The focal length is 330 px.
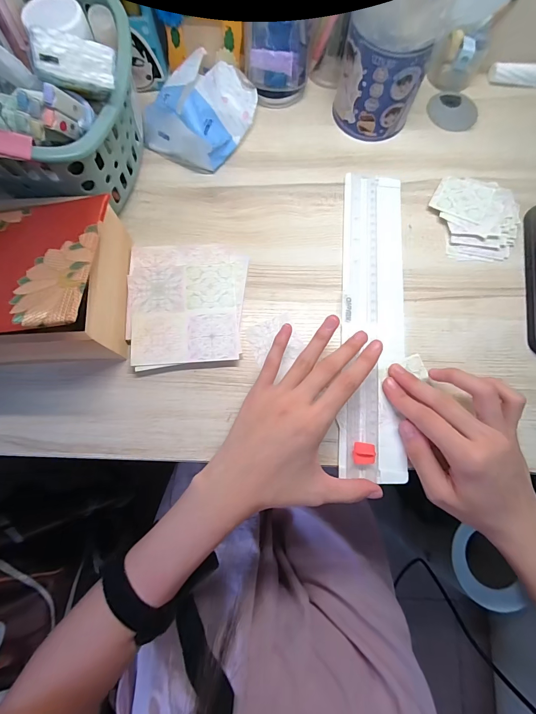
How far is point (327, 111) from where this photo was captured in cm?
39.9

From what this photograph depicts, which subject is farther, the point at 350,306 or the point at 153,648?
the point at 153,648

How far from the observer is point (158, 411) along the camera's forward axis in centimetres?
31.2

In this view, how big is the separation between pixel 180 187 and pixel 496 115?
0.388 meters

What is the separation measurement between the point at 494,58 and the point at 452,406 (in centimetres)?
43.2

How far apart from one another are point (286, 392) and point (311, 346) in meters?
0.050

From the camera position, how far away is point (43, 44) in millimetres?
231

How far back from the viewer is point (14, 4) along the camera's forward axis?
0.914 feet

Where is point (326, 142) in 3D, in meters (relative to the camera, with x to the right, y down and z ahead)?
(0.069, -0.251, 0.386)

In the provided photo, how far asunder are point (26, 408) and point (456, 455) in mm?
382

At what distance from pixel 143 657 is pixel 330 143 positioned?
618 mm

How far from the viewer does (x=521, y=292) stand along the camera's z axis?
1.114 feet

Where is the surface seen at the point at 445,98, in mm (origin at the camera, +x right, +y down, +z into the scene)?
(214, -311, 399)

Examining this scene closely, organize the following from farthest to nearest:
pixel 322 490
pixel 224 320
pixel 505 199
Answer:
pixel 505 199, pixel 224 320, pixel 322 490

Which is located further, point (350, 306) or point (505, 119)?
point (505, 119)

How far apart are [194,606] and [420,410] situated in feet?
1.153

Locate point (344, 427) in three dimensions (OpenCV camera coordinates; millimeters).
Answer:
(70, 64, 302)

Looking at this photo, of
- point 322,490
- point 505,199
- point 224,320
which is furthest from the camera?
point 505,199

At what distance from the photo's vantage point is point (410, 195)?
0.364m

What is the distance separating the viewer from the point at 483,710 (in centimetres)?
89.2

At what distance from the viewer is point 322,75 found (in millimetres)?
413

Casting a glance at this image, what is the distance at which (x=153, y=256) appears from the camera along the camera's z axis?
339 mm

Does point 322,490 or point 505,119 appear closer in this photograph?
point 322,490
